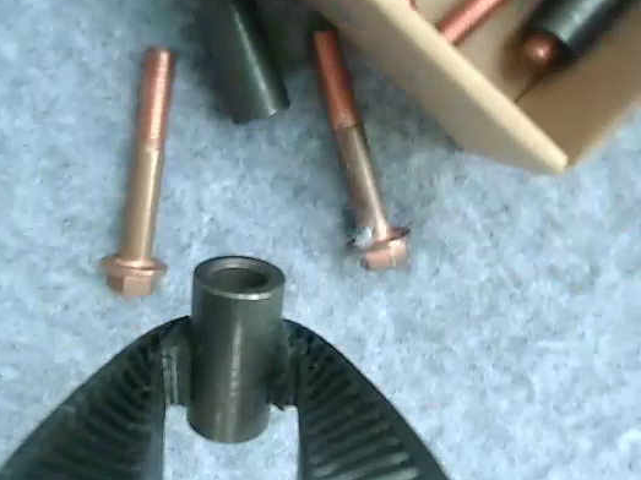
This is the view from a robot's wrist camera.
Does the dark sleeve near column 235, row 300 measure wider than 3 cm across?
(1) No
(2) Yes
(1)

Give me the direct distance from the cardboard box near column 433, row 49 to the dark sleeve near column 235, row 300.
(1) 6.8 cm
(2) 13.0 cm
(1)

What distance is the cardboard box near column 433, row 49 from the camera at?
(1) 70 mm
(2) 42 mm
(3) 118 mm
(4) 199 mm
(3)

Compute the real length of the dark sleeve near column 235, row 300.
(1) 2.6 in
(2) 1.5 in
(2)

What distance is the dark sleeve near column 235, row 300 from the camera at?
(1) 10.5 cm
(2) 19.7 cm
(1)

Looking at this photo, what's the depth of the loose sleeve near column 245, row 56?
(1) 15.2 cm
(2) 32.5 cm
(1)

